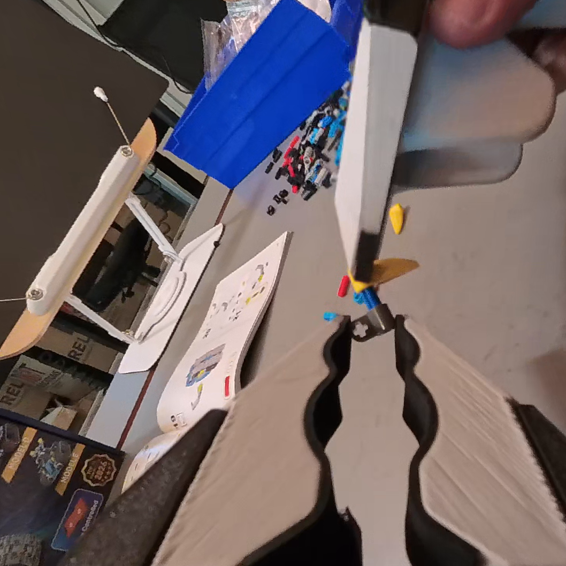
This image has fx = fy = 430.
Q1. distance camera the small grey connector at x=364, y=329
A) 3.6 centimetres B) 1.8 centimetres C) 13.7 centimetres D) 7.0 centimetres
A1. C

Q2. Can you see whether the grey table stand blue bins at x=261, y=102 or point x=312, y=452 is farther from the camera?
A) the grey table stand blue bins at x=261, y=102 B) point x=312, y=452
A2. A

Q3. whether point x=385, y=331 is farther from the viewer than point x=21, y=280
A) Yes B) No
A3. B

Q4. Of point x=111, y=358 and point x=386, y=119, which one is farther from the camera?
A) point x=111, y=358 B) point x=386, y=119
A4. A

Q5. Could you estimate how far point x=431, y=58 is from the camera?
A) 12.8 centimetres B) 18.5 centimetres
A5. A

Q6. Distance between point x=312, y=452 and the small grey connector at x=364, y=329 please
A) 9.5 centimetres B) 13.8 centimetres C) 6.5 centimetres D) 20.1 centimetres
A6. C

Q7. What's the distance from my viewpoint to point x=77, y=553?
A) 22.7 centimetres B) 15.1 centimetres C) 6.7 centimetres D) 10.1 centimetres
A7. C

